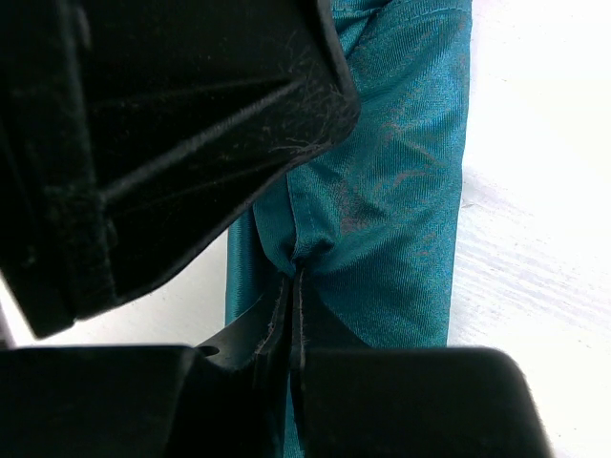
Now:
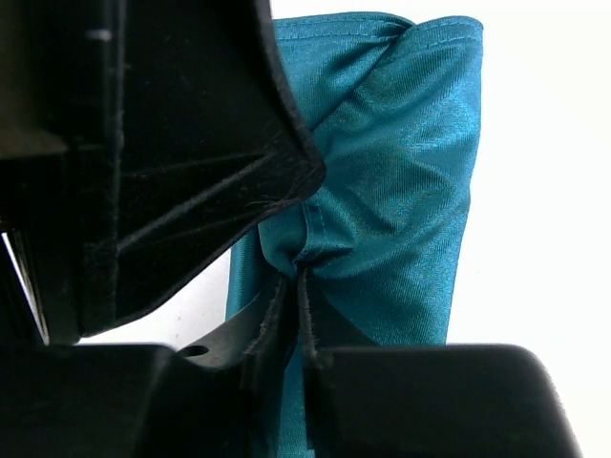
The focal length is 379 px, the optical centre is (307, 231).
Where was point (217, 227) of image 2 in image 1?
moved
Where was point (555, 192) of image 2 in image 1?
[536, 121]
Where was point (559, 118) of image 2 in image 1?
[541, 44]
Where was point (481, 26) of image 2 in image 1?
out of view
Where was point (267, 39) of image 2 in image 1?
moved
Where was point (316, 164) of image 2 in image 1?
moved
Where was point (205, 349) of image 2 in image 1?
on the gripper
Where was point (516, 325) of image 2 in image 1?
[498, 261]
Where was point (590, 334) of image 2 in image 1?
[571, 266]
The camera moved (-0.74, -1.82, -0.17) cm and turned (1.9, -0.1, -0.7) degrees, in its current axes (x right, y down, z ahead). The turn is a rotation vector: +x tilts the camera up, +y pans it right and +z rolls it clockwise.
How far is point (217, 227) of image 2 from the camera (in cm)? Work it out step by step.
In image 1: it moved, so can't triangulate
Depth ≈ 8.7 cm
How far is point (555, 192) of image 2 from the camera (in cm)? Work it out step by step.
In image 1: (536, 121)
Lens distortion: small
Corrected for the turn = (536, 121) rotated by (-1.9, 0.1, 0.7) degrees = (536, 137)
Disparity in y = 137 - 192 = -55 px
Pixels from centre = 137 - 231 = -94 px
Depth = (focal length · move down - pixels from centre · move ahead) / disparity = (379 · (-1.82) - (-94) · (-0.17)) / (-55) = (-689.78 - 15.98) / (-55) = -705.76 / (-55) = 12.8 cm
